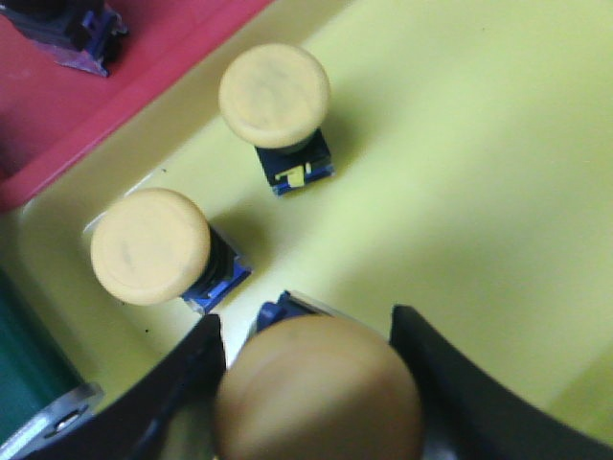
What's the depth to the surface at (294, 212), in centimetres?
Maybe 23.0 centimetres.
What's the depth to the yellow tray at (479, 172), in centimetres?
Maybe 22.7 centimetres.
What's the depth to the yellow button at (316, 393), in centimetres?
Maybe 7.9 centimetres.
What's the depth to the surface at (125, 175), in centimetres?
Maybe 23.2 centimetres.
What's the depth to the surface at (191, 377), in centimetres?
Maybe 8.6 centimetres.
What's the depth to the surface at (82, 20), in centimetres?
Maybe 22.2 centimetres.
